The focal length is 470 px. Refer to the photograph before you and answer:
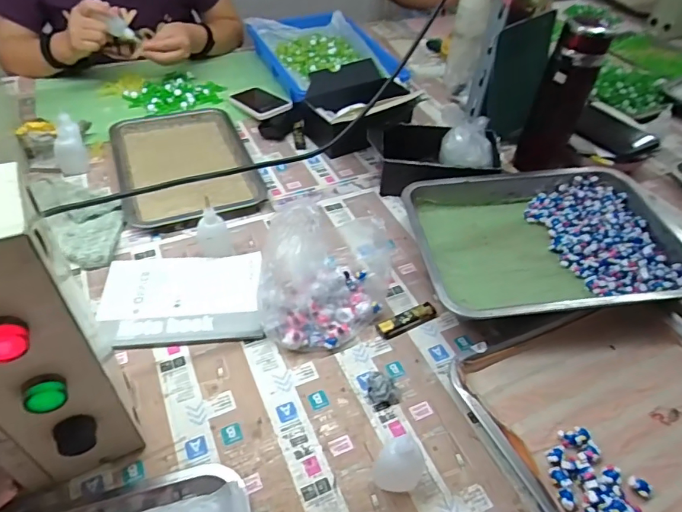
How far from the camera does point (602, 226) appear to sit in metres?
0.610

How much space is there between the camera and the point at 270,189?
755 mm

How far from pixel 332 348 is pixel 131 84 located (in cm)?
72.1

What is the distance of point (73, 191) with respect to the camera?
2.281 feet

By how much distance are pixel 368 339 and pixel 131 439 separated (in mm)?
271

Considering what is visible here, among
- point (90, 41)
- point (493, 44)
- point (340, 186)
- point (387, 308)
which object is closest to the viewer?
point (387, 308)

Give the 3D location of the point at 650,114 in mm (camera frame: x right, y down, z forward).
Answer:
(504, -230, 778)

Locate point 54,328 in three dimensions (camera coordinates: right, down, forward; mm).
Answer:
(-195, 50, 319)

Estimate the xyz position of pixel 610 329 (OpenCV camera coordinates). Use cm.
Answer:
(31.1, 8.5, 54.7)

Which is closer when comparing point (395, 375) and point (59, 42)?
point (395, 375)

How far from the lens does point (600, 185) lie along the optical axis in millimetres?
653

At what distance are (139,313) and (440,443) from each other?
14.76 inches

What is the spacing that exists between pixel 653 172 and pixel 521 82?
0.242m

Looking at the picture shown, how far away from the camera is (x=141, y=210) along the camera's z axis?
0.690 meters

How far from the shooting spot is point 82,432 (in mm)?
388

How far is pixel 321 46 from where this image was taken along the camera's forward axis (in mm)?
1043

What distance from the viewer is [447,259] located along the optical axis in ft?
2.073

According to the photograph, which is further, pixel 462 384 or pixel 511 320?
pixel 511 320

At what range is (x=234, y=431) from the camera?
1.560 ft

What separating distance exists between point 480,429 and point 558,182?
38.6cm

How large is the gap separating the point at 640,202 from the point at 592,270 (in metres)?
0.124

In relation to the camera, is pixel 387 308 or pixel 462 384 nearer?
pixel 462 384

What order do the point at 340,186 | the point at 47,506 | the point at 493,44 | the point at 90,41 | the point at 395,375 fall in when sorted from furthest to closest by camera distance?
the point at 90,41 → the point at 340,186 → the point at 493,44 → the point at 395,375 → the point at 47,506
